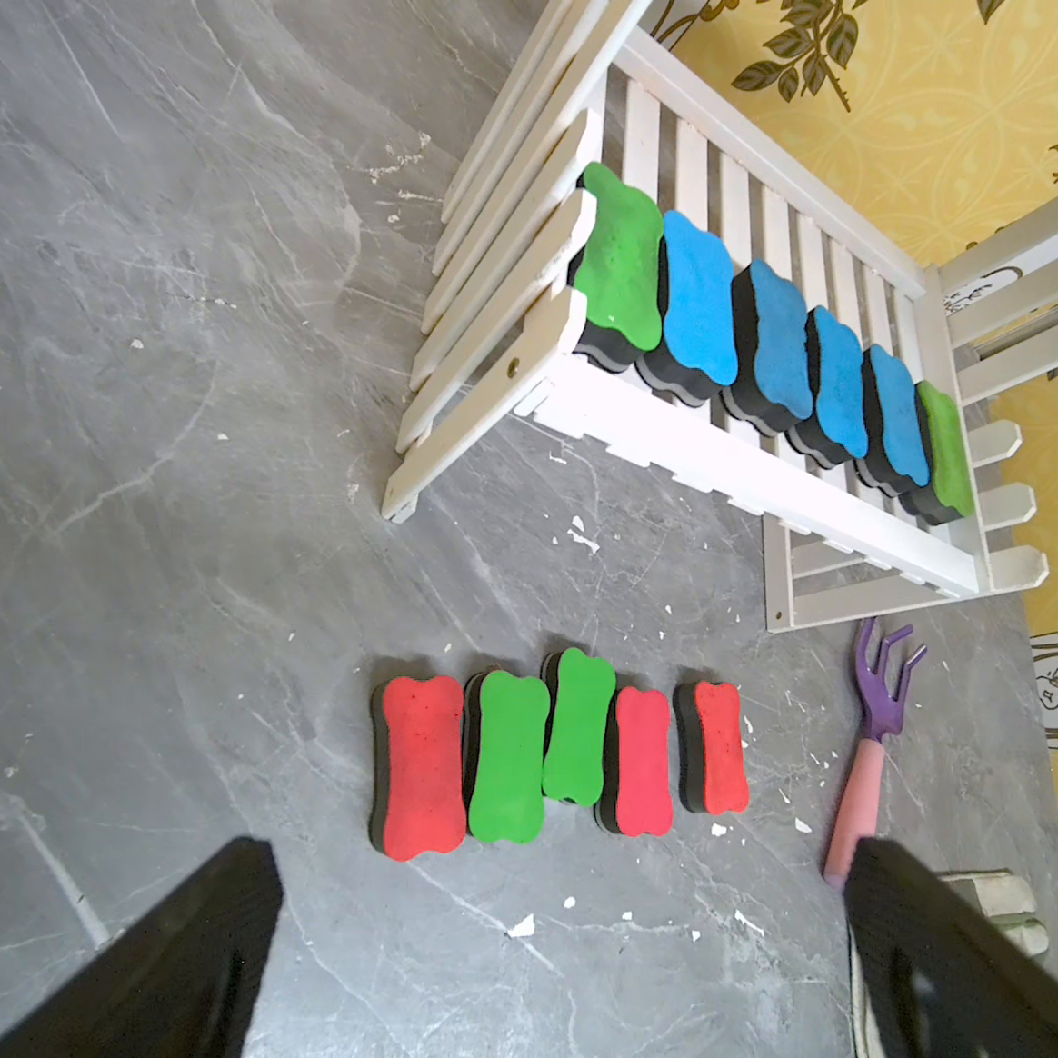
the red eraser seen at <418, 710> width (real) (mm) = 38
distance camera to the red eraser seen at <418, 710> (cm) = 27.3
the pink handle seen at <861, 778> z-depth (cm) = 43.3
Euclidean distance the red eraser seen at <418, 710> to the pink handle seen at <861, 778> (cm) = 33.5
